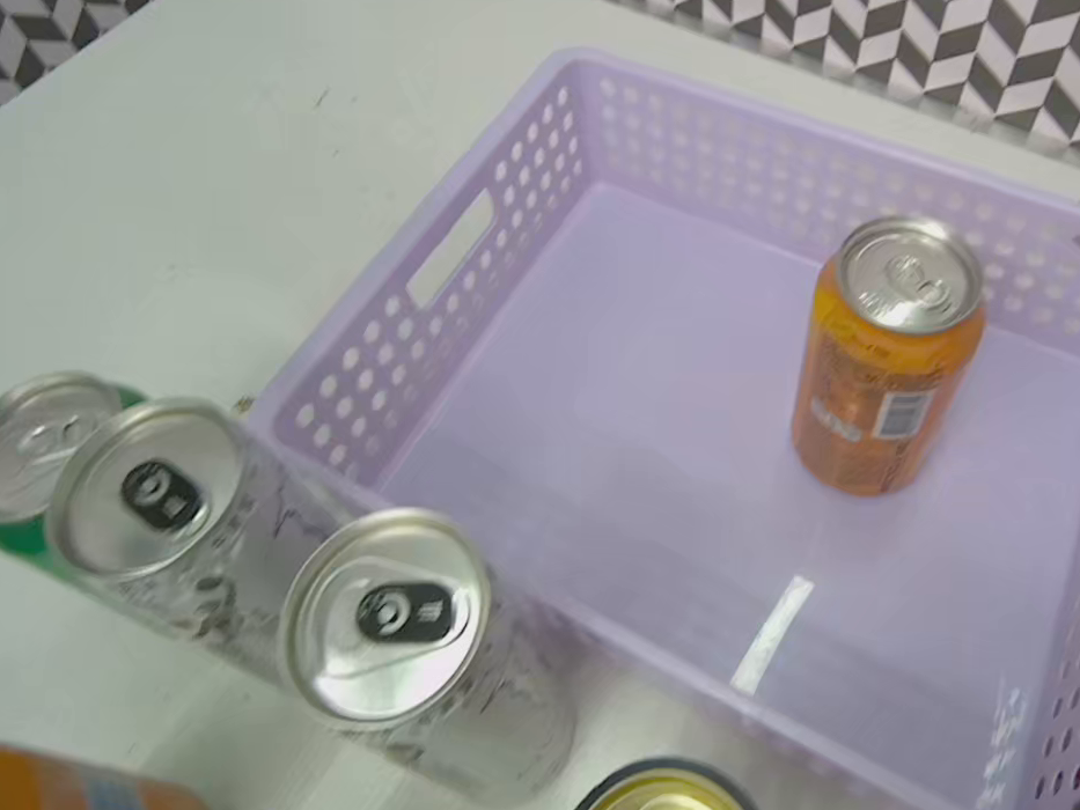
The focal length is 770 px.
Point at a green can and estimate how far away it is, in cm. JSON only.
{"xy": [36, 424], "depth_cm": 26.3}
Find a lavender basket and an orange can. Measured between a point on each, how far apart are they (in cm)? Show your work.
Lavender basket: pixel (546, 375), depth ≈ 40.8 cm
Orange can: pixel (894, 341), depth ≈ 28.3 cm
Difference across the image ≈ 14.1 cm
Depth difference = 40.8 - 28.3 = 12.5 cm
Total distance = sqrt(difference across the image^2 + depth difference^2) = sqrt(14.1^2 + 12.5^2) = 18.8 cm
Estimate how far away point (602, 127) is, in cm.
43.3
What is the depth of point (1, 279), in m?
0.450
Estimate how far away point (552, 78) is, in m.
0.409
